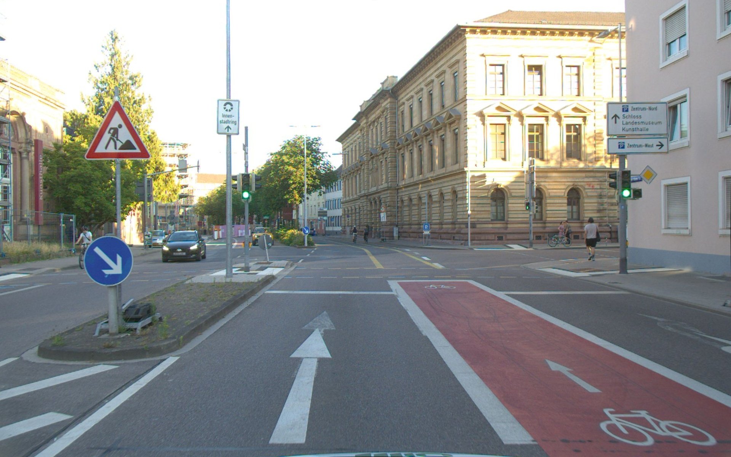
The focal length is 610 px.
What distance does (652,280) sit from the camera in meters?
16.8

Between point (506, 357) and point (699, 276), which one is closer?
point (506, 357)

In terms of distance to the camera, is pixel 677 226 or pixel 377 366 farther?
pixel 677 226

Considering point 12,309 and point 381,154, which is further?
point 381,154

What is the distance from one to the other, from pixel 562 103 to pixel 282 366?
46.7 m

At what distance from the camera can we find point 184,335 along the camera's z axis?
7894 mm

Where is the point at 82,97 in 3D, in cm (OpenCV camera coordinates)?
(-2805, -1174, 5960)

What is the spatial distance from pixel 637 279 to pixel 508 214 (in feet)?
104

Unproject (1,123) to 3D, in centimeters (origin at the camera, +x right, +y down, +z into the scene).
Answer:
(-1878, -489, 3121)

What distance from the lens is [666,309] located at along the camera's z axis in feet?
38.5

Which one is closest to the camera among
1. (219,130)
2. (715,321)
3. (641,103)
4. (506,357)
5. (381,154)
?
(506,357)

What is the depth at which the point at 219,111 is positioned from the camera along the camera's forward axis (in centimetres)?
1647

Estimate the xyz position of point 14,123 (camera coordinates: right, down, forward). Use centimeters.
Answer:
(-2106, -570, 3628)

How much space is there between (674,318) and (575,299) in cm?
282

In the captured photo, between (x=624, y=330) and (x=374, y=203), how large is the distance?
70230 millimetres

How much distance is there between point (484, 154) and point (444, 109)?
7.28 metres

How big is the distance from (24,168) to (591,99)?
41.0 m

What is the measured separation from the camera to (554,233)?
148 feet

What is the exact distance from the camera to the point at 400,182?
68.5 m

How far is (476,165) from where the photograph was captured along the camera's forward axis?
48.3 m

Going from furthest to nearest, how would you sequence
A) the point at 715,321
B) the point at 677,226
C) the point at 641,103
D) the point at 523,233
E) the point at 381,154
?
the point at 381,154 > the point at 523,233 > the point at 641,103 > the point at 677,226 > the point at 715,321

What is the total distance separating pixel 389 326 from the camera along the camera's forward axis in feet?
31.4

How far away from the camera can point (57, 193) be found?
37.8m
